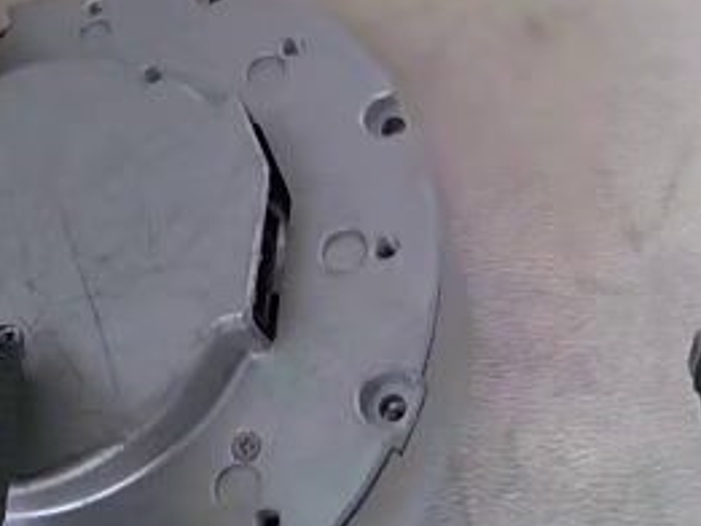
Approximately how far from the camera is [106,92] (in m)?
0.127

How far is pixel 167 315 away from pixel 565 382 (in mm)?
57

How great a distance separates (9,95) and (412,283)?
2.20 inches

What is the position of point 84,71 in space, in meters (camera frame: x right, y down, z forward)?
(-0.033, -0.024, 0.129)

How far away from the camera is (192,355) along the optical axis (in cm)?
10.9

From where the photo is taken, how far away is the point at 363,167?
0.125 meters

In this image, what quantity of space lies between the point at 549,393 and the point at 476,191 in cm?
3.1

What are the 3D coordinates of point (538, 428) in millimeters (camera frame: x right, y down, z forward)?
(24, 21, 139)

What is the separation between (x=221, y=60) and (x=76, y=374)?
47mm

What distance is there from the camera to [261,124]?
0.421ft

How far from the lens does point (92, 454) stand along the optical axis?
106 mm

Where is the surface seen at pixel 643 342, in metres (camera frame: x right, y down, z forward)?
(0.038, 0.010, 0.143)

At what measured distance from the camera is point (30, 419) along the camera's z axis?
0.108 m

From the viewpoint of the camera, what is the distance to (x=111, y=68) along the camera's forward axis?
0.423 ft

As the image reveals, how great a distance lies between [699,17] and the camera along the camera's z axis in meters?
0.162

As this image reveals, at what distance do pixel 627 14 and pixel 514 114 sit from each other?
2.5 cm

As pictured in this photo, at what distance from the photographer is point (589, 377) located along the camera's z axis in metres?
0.142

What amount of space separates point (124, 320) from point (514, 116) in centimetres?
7.3
